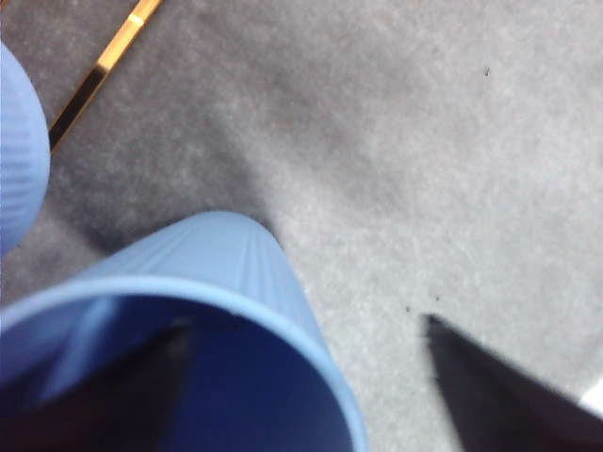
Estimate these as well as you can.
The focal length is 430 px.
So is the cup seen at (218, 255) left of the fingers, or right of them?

Left!

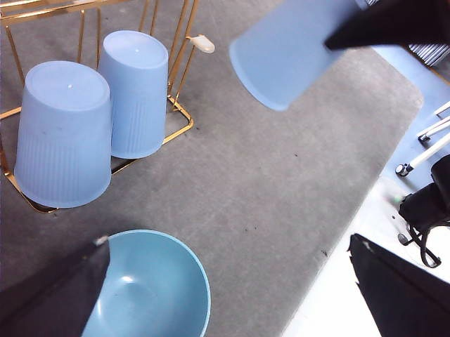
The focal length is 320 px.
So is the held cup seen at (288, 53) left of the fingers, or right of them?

Right!

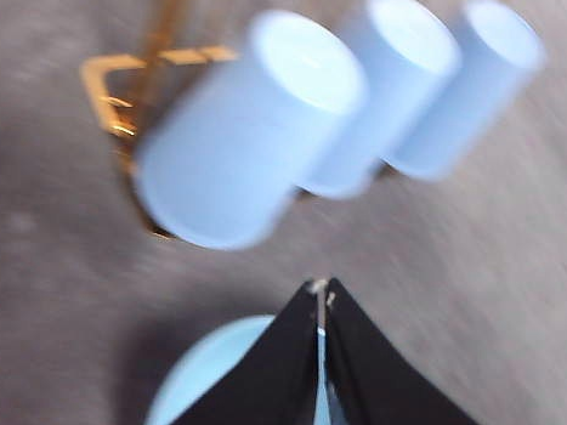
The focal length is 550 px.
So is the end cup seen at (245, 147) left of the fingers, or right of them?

Left!

